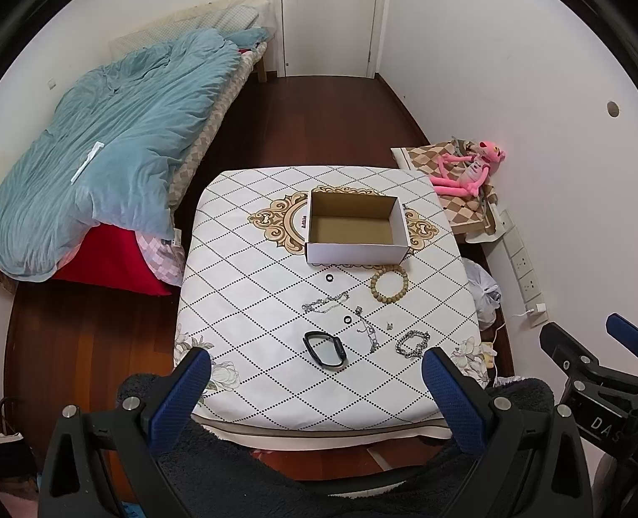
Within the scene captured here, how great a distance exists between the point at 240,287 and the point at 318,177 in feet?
1.043

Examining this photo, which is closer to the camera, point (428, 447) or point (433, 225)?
point (433, 225)

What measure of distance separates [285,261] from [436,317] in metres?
0.300

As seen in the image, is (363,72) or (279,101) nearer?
(279,101)

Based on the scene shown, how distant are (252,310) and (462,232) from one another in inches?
30.31

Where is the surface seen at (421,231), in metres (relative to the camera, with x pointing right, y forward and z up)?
(0.222, 0.522, 0.061)

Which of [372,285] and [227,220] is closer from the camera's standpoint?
[372,285]

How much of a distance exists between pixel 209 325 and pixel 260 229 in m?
0.215

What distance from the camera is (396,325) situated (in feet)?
1.369

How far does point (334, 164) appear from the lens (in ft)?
4.227

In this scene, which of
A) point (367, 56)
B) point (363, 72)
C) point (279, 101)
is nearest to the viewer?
point (279, 101)

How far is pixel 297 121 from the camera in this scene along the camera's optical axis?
1.517 m

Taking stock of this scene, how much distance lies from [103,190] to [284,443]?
1.985 ft

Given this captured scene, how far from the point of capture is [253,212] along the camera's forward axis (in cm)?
53.3

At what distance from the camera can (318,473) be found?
0.594m

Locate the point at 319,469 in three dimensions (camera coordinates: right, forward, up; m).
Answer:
(0.006, 0.601, -0.653)

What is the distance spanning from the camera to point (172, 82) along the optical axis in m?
0.757

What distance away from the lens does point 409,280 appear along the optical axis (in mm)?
462

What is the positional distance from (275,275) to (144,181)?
362 mm

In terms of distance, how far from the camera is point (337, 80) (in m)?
1.963

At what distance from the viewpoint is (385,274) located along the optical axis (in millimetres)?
467

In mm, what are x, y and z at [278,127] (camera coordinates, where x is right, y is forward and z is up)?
(-251, 1470, 839)

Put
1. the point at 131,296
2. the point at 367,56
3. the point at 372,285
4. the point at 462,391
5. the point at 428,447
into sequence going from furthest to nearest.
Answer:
the point at 367,56
the point at 131,296
the point at 428,447
the point at 372,285
the point at 462,391
